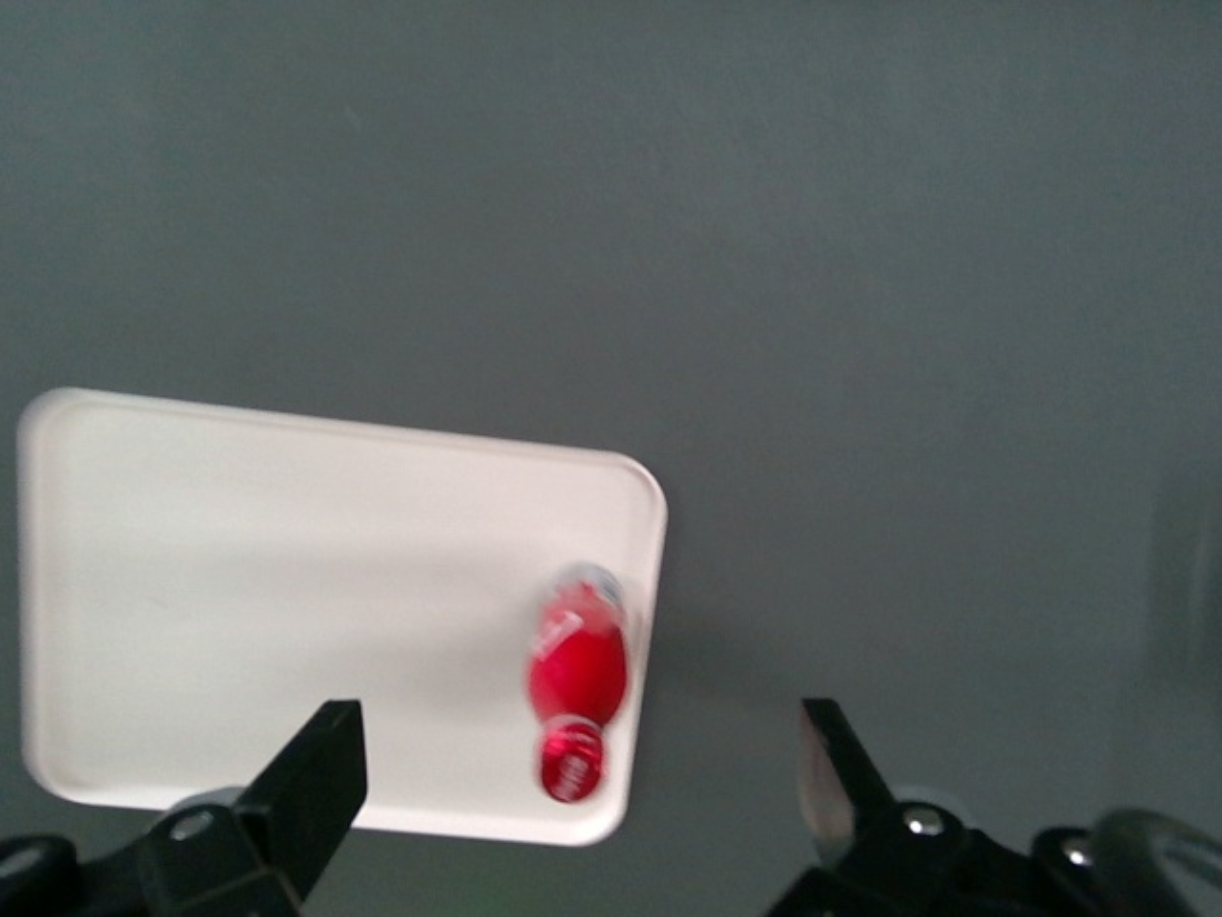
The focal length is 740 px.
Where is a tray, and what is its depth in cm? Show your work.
Pixel: (287, 574)
Endpoints: (21, 589), (645, 664)
Size in pixels = √((645 - 21)² + (664 - 589)²) = 628 px
True size ≈ 37.6 cm
Distance = focal length × true size / size in pixels = 740 × 37.6 / 628 = 44.3 cm
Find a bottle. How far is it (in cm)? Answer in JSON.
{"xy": [581, 663], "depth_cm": 35.8}
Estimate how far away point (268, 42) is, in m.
0.39
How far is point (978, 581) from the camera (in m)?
0.47
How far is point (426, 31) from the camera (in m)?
0.39
